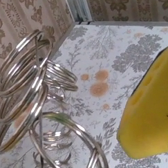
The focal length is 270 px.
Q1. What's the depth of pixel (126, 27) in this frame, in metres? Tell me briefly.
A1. Pixel (126, 27) lies at roughly 0.712 meters from the camera.

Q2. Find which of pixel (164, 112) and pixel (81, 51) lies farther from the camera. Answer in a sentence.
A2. Of the two, pixel (164, 112) and pixel (81, 51), the farther is pixel (81, 51).

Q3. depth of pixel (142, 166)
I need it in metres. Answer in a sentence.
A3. From where the picture was taken, pixel (142, 166) is about 0.447 meters away.

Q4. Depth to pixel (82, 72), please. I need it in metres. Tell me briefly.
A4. Judging by eye, pixel (82, 72) is 0.642 meters from the camera.

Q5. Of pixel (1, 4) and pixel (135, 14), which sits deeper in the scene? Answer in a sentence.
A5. Ranking pixel (1, 4) and pixel (135, 14) by depth, the farther comes out as pixel (135, 14).

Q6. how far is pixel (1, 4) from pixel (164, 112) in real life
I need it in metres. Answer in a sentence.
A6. The vector from pixel (164, 112) to pixel (1, 4) has a length of 0.534 meters.

